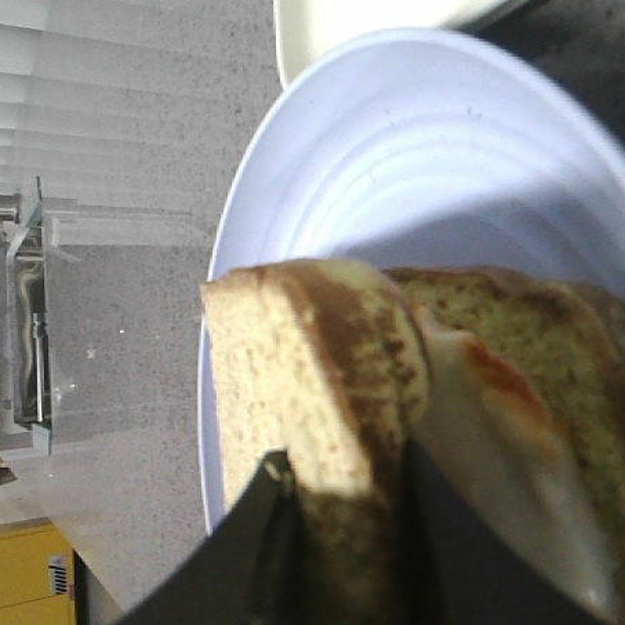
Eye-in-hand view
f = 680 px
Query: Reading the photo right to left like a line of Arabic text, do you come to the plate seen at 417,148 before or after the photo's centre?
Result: before
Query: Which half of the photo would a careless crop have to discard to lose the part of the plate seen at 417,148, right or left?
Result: right
